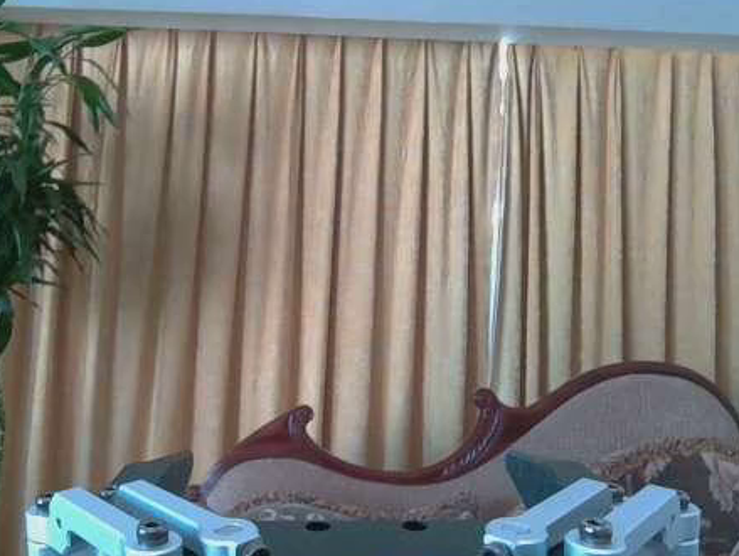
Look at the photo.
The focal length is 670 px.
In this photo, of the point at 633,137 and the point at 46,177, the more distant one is the point at 633,137.
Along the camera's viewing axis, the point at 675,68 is nine feet out.
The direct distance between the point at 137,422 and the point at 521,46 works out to seven feet.
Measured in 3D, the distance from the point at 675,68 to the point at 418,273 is four feet.
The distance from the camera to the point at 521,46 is nine feet.
